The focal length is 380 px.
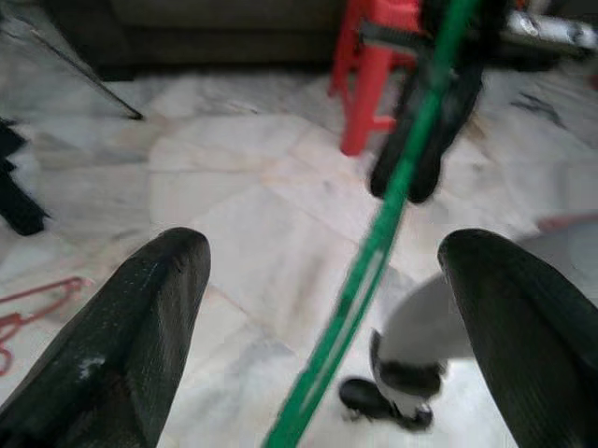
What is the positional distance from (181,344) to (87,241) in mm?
1047

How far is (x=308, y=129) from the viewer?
1223 mm

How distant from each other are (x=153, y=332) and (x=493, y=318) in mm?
65

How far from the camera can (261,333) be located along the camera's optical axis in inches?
34.17

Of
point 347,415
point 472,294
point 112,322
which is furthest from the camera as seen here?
point 347,415

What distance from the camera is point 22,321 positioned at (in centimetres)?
87.7

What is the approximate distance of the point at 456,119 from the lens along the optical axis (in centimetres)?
20.3

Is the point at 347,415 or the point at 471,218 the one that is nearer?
the point at 347,415

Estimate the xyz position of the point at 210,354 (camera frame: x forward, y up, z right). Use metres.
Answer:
(0.841, -0.290, -0.201)

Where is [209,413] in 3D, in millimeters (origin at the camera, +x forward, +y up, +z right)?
(778, -389, -188)

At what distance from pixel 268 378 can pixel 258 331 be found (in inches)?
4.13

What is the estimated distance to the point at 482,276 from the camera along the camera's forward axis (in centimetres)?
8.2

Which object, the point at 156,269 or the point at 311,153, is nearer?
the point at 156,269

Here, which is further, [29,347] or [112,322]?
[29,347]

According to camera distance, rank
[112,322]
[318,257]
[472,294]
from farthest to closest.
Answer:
[318,257]
[472,294]
[112,322]

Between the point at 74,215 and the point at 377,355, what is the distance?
0.909 meters

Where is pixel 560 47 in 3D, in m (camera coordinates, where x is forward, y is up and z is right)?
(0.185, 0.086, 0.127)

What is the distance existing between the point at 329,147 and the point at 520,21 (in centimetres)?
100.7

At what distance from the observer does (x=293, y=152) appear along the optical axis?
1.165 m

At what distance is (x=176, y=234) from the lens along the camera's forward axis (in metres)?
0.088

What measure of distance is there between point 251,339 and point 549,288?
84.5 cm

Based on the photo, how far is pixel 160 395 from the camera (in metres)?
0.070

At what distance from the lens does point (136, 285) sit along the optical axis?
0.066 m
